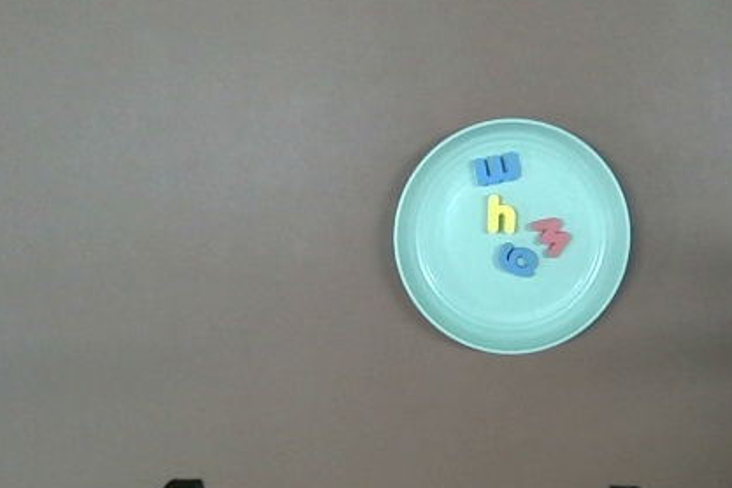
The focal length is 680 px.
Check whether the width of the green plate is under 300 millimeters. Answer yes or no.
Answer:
Yes
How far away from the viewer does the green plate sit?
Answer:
602 millimeters.
